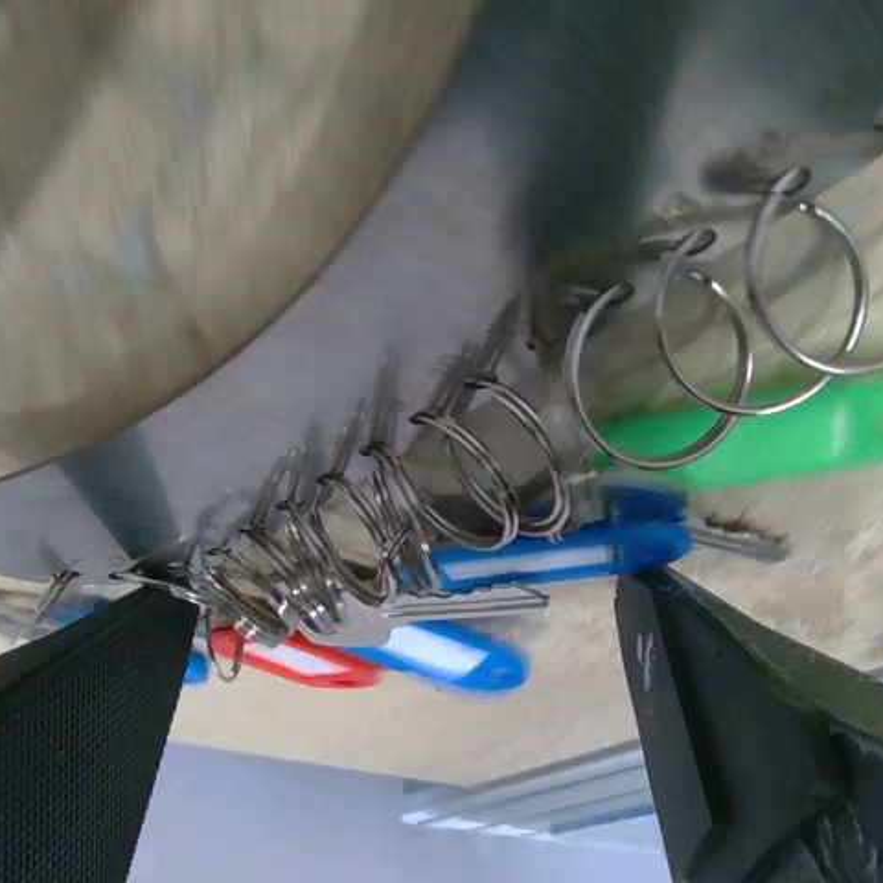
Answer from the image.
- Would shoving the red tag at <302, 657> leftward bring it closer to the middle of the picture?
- no
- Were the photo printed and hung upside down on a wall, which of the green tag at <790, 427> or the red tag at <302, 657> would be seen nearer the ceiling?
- the red tag
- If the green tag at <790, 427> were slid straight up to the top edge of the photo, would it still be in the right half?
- yes
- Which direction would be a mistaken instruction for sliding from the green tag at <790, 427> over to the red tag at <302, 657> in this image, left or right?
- right
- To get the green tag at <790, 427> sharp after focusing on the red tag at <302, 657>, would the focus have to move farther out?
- no
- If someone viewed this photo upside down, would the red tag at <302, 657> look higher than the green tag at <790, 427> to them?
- yes
